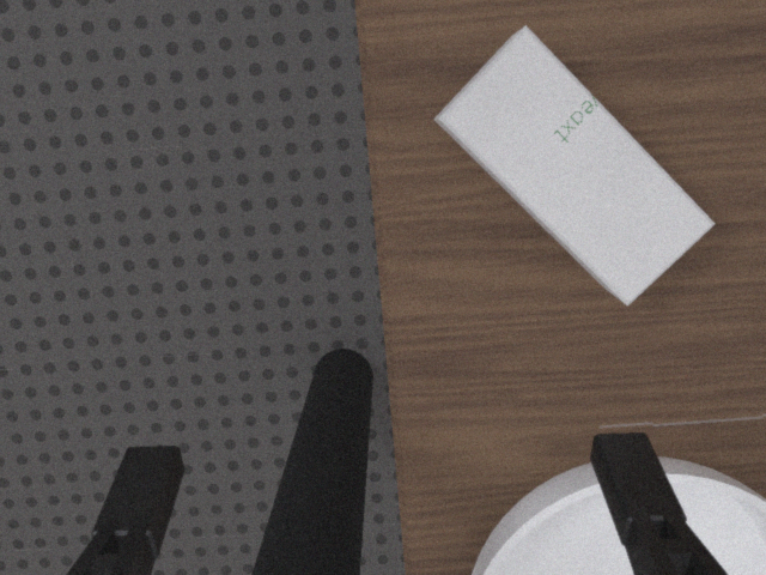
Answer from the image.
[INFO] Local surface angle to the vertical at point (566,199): 90°
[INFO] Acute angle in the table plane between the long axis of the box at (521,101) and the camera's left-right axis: 43°
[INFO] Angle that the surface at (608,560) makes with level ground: 0°
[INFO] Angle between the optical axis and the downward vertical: 13°
